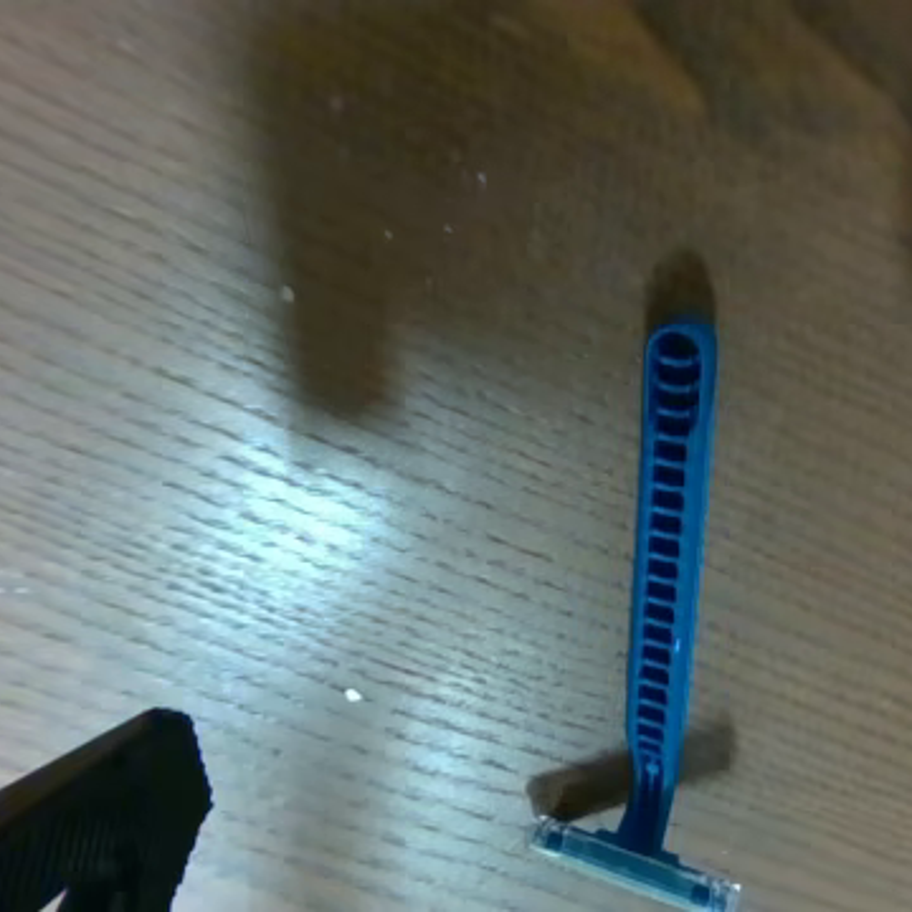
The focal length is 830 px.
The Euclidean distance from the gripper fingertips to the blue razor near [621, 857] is 84 mm.
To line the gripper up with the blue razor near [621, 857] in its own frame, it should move 9 mm to the right and 72 mm down.
